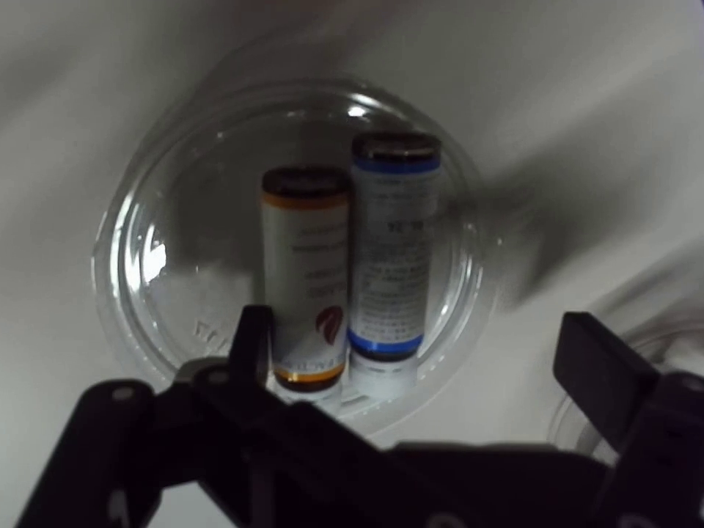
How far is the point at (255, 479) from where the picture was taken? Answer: I'd say 9.5 cm.
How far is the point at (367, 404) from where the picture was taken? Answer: I'd say 19.8 cm.
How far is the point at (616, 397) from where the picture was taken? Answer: I'd say 13.5 cm.
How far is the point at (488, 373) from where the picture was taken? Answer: I'd say 20.2 cm.
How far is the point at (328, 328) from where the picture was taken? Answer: I'd say 15.5 cm.
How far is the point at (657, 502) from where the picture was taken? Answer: I'd say 7.7 cm.
